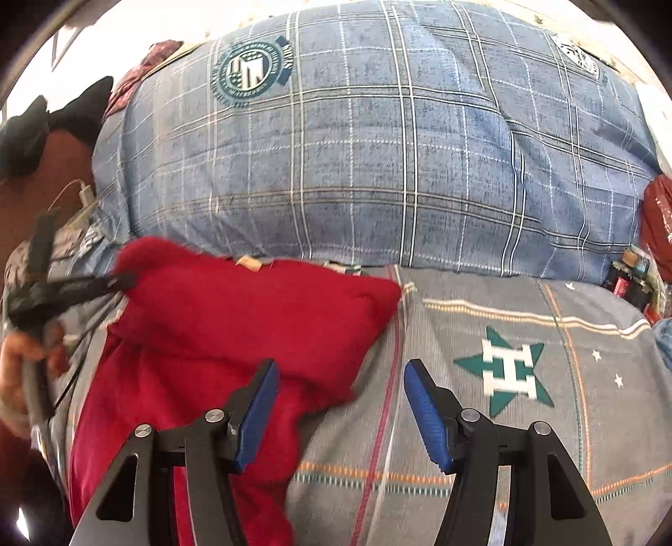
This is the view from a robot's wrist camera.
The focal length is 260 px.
- Could you figure out which of the spot at (143, 312) and the spot at (245, 193) is farther away? Return JSON.
- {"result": "spot at (245, 193)"}
- In three-dimensional space, how far apart are the spot at (245, 193) and the spot at (143, 312), in centimetres? Round it. Return JSON.
- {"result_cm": 25}
- How far from the camera would you say the spot at (156, 416) is, in centimetres? Round it. Return JSON.
- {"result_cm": 16}
- By how much does the camera's distance to the spot at (345, 180) exceed its distance to the spot at (295, 295), in centimetres? Round it. Return JSON.
- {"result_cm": 9}
- Estimate depth: the spot at (262, 419). Answer in centimetres. Round it. Return JSON.
- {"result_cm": 8}
- Tell me the distance from the viewpoint to the spot at (434, 245). Answer in centimetres. Round it. Return JSON.
- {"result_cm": 35}
- Straight-line distance, the spot at (156, 416) to the spot at (434, 245), in centimetres? Round it. Return JSON.
- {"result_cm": 39}
